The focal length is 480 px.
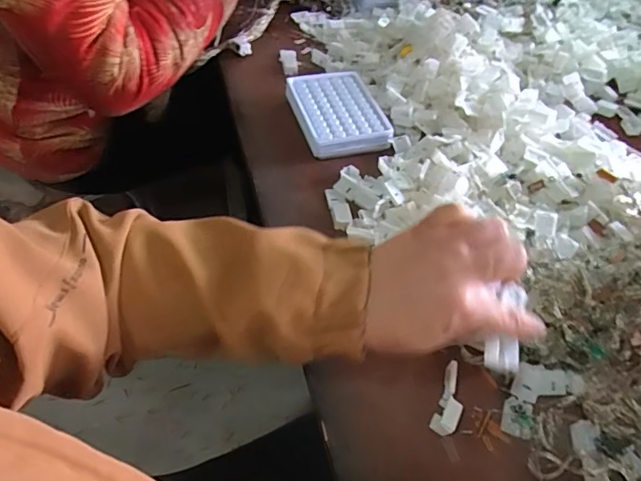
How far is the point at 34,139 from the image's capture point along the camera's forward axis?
2.306 feet

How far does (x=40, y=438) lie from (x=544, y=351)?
1.198 ft

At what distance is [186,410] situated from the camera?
109.8cm

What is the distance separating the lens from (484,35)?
0.670 metres

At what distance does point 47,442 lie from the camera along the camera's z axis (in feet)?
0.585

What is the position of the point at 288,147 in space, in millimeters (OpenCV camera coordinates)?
(-38, -110, 564)

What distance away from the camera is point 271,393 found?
3.547ft

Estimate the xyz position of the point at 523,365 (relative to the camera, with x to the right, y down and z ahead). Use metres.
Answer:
(0.166, 0.102, 0.389)

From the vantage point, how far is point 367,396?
383mm

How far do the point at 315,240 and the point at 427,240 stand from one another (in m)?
0.073

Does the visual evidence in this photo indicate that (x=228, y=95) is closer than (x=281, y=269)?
No

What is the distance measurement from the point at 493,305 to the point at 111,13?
484 mm

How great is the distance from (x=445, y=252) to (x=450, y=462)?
17.2 cm

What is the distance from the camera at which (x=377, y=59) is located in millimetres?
680

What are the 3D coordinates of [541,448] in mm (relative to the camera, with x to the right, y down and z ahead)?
(168, 158, 362)

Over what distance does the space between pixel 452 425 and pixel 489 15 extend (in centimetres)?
60.1

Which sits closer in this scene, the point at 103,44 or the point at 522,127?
the point at 103,44

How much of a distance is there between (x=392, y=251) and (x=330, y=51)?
1.533 ft

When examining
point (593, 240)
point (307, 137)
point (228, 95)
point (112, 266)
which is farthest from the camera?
point (228, 95)

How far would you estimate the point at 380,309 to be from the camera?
29.2cm

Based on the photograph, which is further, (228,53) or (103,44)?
(228,53)

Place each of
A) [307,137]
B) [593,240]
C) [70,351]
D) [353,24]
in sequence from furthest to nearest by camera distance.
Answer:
[353,24] → [307,137] → [593,240] → [70,351]

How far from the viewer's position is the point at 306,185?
1.755ft
